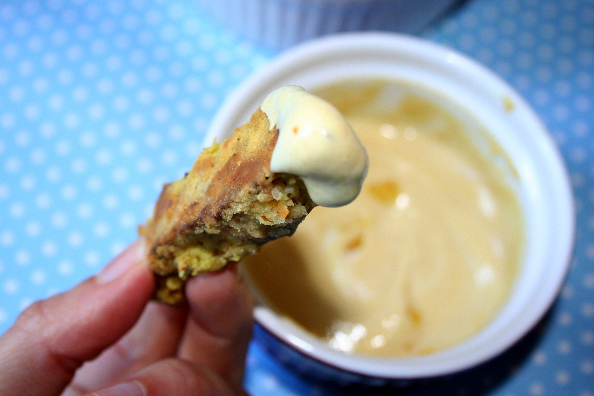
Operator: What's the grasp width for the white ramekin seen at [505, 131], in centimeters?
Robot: 8.8 cm
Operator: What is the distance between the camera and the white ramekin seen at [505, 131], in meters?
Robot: 0.180 m
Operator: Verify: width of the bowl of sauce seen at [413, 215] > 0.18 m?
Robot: no
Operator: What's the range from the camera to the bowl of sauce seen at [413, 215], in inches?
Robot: 7.6 in
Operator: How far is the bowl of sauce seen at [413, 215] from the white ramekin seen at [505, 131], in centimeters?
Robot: 3.4 cm
